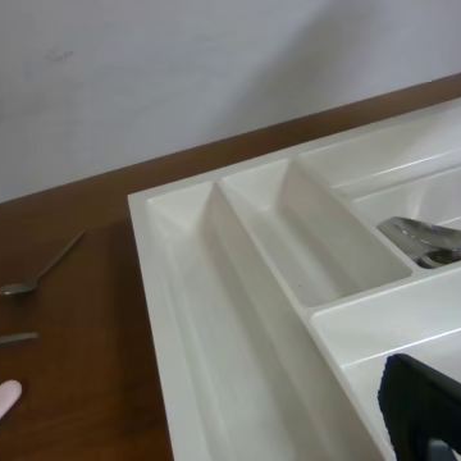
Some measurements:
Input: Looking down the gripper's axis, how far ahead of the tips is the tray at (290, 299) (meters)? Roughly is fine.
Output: 0.15 m
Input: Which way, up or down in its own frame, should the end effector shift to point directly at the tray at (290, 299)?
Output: Down
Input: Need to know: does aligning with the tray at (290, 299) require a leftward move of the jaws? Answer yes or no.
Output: No
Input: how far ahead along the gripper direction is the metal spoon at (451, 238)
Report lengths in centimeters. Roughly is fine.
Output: 22 cm
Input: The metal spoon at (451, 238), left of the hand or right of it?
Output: Right
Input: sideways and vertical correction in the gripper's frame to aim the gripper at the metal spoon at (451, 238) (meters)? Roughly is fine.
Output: 0.21 m right, 0.08 m down
